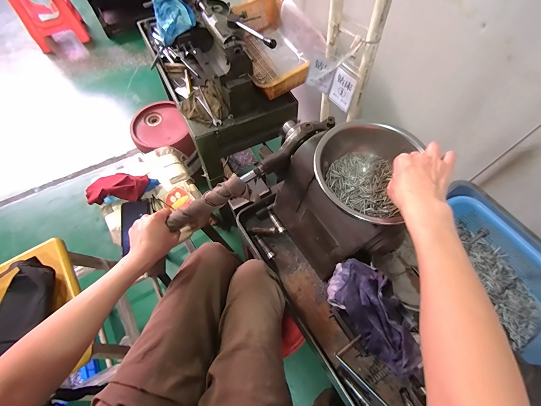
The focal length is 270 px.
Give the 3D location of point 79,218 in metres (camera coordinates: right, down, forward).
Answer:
(-1.075, 0.087, 1.496)

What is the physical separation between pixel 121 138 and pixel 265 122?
200.3 centimetres

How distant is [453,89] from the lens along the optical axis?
0.67 m

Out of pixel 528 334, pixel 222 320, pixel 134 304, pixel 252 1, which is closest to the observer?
pixel 222 320

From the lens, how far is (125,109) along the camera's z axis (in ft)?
6.68

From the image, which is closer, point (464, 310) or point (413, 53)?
point (464, 310)

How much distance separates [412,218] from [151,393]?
0.46m

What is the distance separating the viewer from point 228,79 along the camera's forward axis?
80.5 cm

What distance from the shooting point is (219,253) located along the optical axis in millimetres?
555

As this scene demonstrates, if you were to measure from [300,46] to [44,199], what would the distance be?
164.5 cm

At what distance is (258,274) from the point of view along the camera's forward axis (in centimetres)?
53.0

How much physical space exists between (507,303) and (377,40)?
620mm

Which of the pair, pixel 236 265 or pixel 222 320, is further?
pixel 236 265

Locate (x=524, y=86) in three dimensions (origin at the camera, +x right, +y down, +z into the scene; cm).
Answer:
(53.0, -24.4, 55.7)

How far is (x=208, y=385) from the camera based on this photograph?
0.46 meters

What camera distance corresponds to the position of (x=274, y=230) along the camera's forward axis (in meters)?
0.69

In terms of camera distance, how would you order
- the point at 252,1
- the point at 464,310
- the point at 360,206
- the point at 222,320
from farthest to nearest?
the point at 252,1 → the point at 222,320 → the point at 360,206 → the point at 464,310

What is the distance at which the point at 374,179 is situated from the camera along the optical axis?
0.45 m

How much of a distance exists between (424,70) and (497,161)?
301 millimetres

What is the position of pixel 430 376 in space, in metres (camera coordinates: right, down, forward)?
(0.138, 0.150, 0.231)

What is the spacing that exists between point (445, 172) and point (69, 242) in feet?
5.60

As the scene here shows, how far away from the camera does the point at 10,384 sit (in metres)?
0.29

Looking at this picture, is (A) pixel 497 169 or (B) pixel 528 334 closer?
(B) pixel 528 334
